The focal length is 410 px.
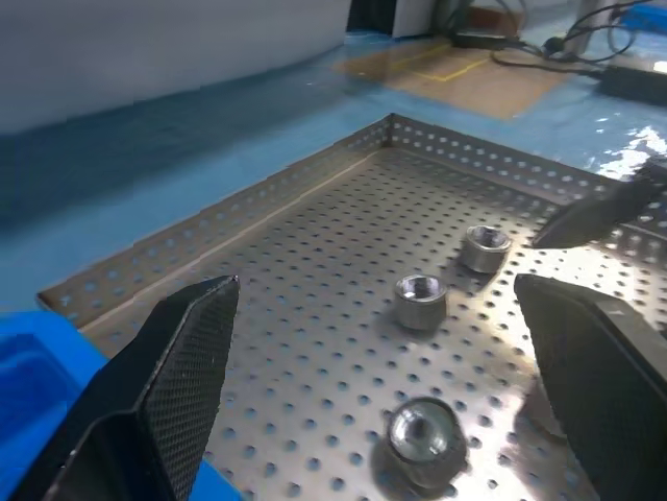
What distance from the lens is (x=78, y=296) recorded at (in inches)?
9.82

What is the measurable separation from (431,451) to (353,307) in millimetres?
116

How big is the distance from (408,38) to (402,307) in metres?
0.927

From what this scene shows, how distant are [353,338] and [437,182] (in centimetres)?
23.1

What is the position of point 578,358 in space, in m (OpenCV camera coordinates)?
(0.047, 0.020, 0.077)

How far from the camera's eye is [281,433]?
0.684 ft

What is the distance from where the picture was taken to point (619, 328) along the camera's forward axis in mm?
68

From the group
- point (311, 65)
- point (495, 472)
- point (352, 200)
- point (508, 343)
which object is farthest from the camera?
point (311, 65)

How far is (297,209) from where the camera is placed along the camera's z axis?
374 mm

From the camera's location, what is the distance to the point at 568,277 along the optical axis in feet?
1.032

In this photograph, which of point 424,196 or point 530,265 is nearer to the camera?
point 530,265

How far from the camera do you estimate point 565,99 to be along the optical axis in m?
0.660

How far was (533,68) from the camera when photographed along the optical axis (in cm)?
81.0

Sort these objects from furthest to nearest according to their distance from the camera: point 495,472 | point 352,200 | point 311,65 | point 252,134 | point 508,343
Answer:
point 311,65, point 252,134, point 352,200, point 508,343, point 495,472

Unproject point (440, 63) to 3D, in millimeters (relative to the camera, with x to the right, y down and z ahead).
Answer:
(217, -388, 809)

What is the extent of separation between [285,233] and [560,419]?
28.0cm

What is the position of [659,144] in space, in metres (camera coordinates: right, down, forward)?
(0.427, -0.145, 0.520)

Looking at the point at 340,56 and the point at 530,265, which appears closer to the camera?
the point at 530,265

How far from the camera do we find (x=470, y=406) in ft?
0.737

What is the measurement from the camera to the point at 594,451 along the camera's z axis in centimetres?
7.3

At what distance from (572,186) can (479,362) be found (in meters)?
0.241

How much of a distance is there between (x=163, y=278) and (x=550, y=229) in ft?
0.835
